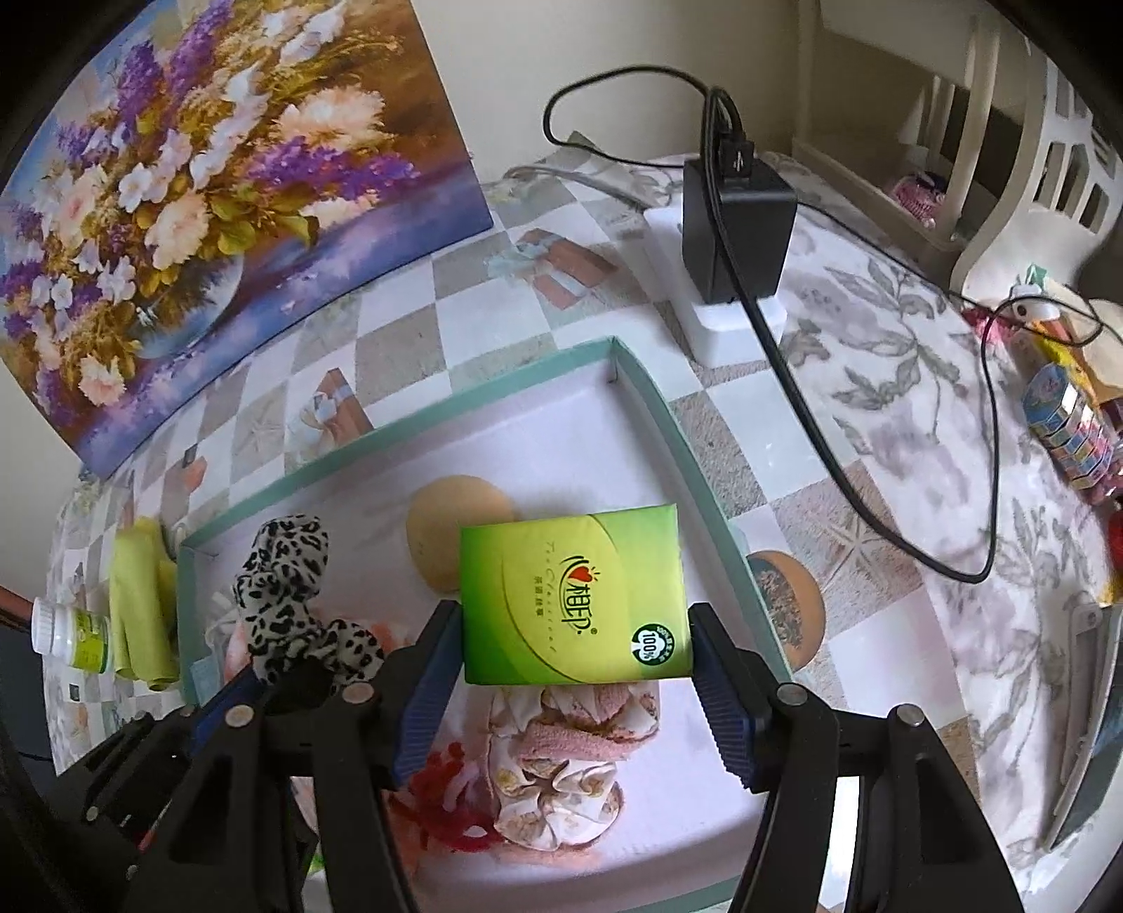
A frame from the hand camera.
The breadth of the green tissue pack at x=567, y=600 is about 6.0 centimeters.
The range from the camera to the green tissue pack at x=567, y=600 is 10.9 centimeters.
